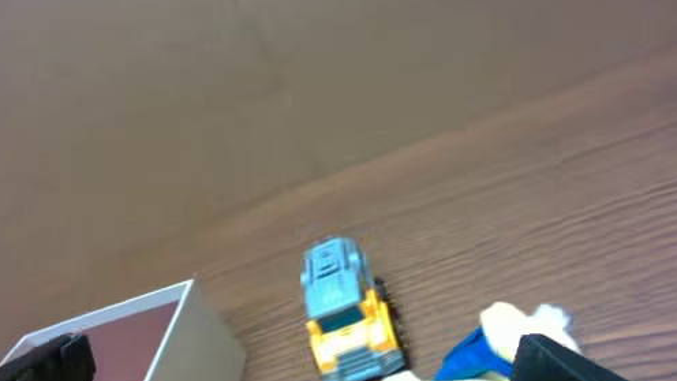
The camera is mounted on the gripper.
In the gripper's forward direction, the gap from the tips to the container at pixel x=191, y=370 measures 15.7 centimeters.
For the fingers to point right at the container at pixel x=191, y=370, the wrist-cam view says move down.
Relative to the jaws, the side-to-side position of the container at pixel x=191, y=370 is 7.4 centimeters to the left.
